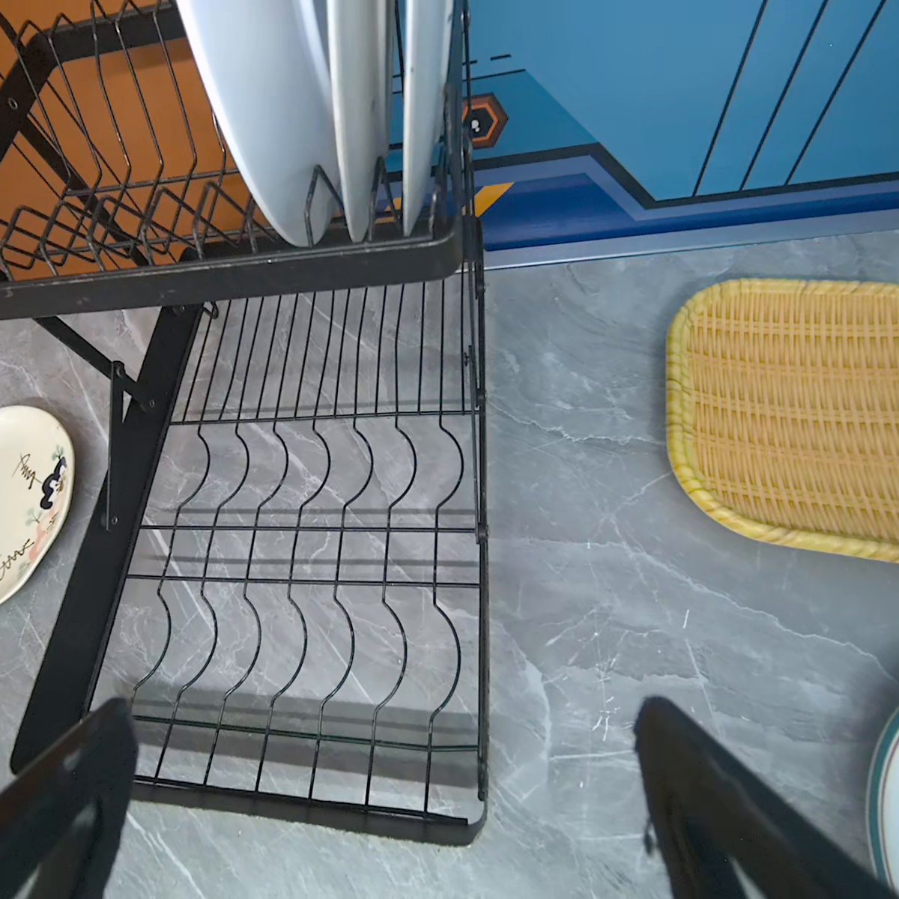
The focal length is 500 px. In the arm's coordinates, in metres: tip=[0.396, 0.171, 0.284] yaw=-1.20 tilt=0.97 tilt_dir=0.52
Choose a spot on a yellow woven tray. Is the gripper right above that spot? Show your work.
Yellow woven tray: pixel (848, 432)
Where the gripper would land: (475, 728)
Error right in the image ≈ 0.270 m
Error up in the image ≈ 0.173 m
Image right, in the arm's axes = (cos(yaw), sin(yaw)) = (cos(-1.20), sin(-1.20)) = (0.362, -0.932)
Image up, in the arm's axes = (-sin(yaw), cos(yaw)) = (0.932, 0.362)
Move = error right × image right + error up × image up = 0.270 × (0.362, -0.932) + 0.173 × (0.932, 0.362) = (0.259, -0.189) m
Target = tip + move = (0.396, 0.171) + (0.259, -0.189) = (0.655, -0.018) m
Distance to move = √(0.259² + (-0.189)²) = 0.321 m
Lined up (within 0.02 m)? 0.321 ≥ 0.02, so no
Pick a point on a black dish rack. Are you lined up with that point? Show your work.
Black dish rack: pixel (274, 604)
Where the gripper would land: (475, 728)
Error right in the image ≈ -0.150 m
Error up in the image ≈ 0.078 m
Image right, in the arm's axes = (cos(yaw), sin(yaw)) = (cos(-1.20), sin(-1.20)) = (0.362, -0.932)
Image up, in the arm's axes = (-sin(yaw), cos(yaw)) = (0.932, 0.362)
Move = error right × image right + error up × image up = -0.150 × (0.362, -0.932) + 0.078 × (0.932, 0.362) = (0.018, 0.168) m
Target = tip + move = (0.396, 0.171) + (0.018, 0.168) = (0.414, 0.339) m
Distance to move = √(0.018² + 0.168²) = 0.169 m
Lined up (within 0.02 m)? 0.169 ≥ 0.02, so no
